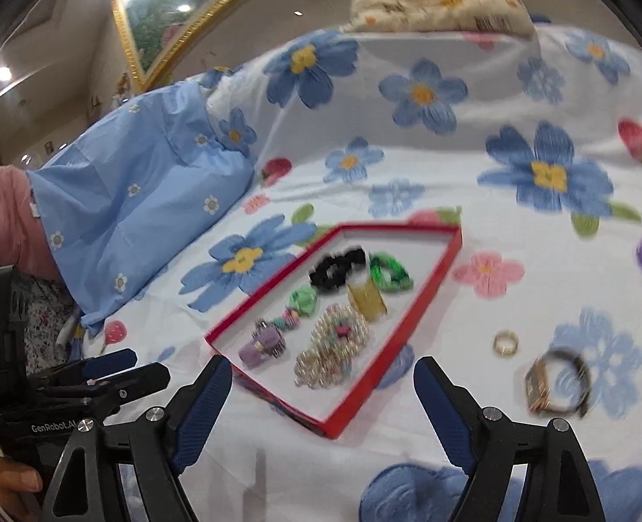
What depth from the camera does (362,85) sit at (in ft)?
1.63

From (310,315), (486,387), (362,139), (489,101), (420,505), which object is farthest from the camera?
(362,139)

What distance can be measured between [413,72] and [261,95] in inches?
15.87

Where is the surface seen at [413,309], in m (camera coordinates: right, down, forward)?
(0.082, 0.042, 0.228)

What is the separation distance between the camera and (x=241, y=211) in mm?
677

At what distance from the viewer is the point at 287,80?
572mm

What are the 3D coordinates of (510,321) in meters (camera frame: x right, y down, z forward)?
(0.173, 0.051, 0.198)

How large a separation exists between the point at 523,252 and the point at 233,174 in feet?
2.36

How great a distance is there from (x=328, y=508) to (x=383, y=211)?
0.46 meters

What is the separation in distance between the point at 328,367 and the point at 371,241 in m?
0.24

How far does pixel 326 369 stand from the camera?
222mm

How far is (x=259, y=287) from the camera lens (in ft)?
1.28

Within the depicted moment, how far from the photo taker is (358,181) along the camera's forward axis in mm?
548

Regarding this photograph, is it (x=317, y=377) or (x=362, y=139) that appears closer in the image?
(x=317, y=377)

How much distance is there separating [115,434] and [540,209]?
47.7 cm

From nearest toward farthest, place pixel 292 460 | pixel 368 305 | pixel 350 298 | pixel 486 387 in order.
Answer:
pixel 292 460, pixel 486 387, pixel 368 305, pixel 350 298

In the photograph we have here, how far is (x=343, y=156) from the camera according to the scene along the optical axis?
60.3cm

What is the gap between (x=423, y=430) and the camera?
0.15 meters

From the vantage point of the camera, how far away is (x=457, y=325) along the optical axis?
0.22 metres

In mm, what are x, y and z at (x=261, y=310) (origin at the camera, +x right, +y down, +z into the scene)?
(-80, 65, 351)

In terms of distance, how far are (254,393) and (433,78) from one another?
2.002 ft

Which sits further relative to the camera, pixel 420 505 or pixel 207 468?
pixel 207 468

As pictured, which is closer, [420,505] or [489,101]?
[420,505]
